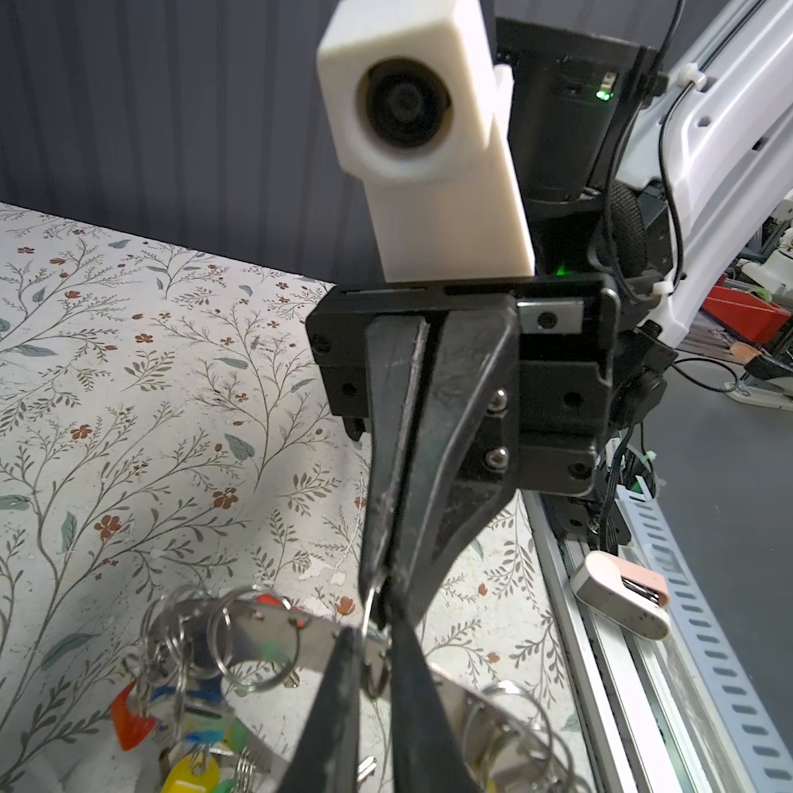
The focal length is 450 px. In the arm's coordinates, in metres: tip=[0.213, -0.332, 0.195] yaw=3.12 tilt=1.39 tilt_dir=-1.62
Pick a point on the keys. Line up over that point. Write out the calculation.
Keys: pixel (131, 721)
Spot straight below the gripper: below the image
Offset right in the image ≈ -0.091 m
Offset up in the image ≈ 0.043 m
Image right, in the arm's axes = (cos(yaw), sin(yaw)) = (cos(3.12), sin(3.12)) = (-1.000, 0.022)
Image up, in the arm's axes = (-sin(yaw), cos(yaw)) = (-0.022, -1.000)
Move = offset right * image right + offset up * image up = -0.091 * (-1.000, 0.022) + 0.043 * (-0.022, -1.000) = (0.090, -0.045) m
Goal = tip + move = (0.213, -0.332) + (0.090, -0.045) = (0.303, -0.377) m
Length of the move = sqrt(0.090^2 + (-0.045)^2) = 0.101 m
Lined up to begin with (within 0.02 m)? 0.101 >= 0.02, so no
